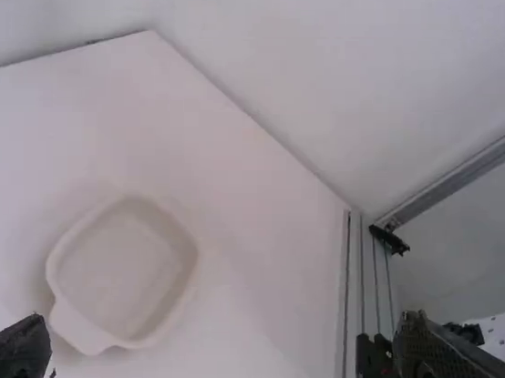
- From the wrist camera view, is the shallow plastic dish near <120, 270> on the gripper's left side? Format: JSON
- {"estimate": true}
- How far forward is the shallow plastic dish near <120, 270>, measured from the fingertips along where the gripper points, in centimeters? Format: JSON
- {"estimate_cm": 27}
